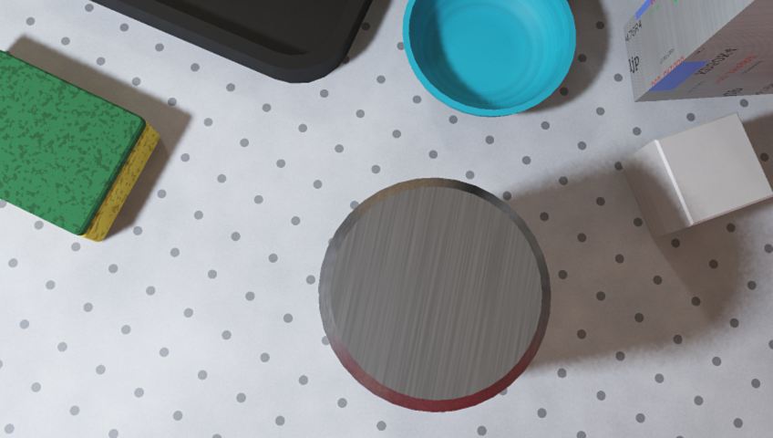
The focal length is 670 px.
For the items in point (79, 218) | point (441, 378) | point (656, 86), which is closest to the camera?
point (441, 378)

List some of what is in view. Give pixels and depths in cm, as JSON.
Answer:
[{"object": "can", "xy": [434, 295], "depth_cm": 20.7}, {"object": "block", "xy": [695, 175], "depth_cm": 29.0}]

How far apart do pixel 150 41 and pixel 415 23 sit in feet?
0.433

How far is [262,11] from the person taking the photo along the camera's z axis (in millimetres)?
335

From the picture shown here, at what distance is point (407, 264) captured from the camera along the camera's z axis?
0.208 metres

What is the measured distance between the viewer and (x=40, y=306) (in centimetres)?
30.9

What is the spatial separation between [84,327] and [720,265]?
0.996 feet

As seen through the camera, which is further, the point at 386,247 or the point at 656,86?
the point at 656,86

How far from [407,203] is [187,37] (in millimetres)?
177

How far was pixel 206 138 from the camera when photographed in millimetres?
326

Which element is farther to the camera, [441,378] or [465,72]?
[465,72]

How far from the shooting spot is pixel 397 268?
20.8 cm

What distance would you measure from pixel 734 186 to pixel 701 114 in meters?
0.062

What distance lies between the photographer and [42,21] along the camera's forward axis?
0.333 m

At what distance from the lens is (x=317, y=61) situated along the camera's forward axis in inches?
12.43

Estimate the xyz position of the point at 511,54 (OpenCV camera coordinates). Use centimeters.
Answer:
(6.3, -8.3, 33.5)

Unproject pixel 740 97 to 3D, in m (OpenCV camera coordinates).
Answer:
(0.180, -0.062, 0.340)

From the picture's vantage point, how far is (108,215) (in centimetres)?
30.7
